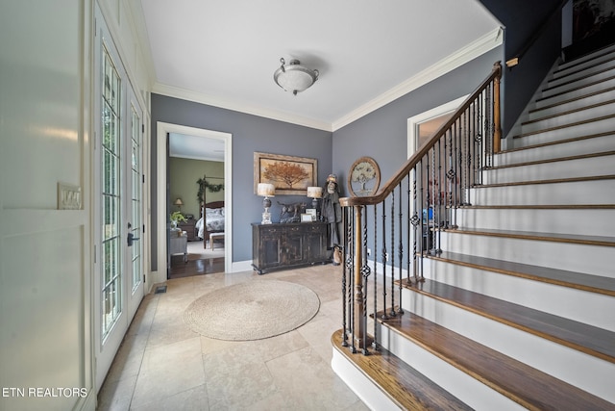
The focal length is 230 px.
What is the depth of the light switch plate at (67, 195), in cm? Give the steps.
Endpoints: (68, 183), (68, 209)
Actual size ~ 11.5 cm
Size in pixels = 209 - 183 = 26 px
Distance from the camera = focal length * actual size / size in pixels = 230 * 11.5 / 26 = 101.7 cm
